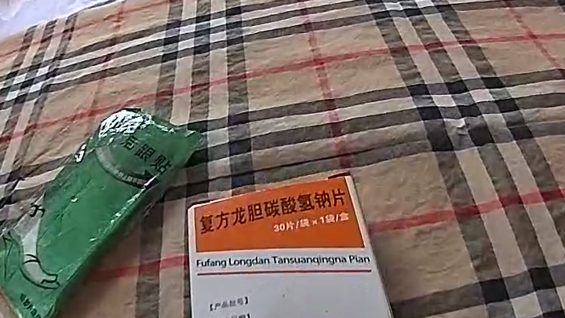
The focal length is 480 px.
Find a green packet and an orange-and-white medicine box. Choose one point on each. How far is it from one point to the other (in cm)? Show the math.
Green packet: at (122, 169), depth ≈ 16.3 cm
Orange-and-white medicine box: at (287, 290), depth ≈ 12.1 cm
Gap across the image ≈ 6.7 cm
Depth gap = 16.3 - 12.1 = 4.2 cm
Straight-line distance = sqrt(gap across the image^2 + depth gap^2) = sqrt(6.7^2 + 4.2^2) = 7.9 cm
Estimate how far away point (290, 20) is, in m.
0.22
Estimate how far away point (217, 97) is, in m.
0.19
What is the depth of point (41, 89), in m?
0.22
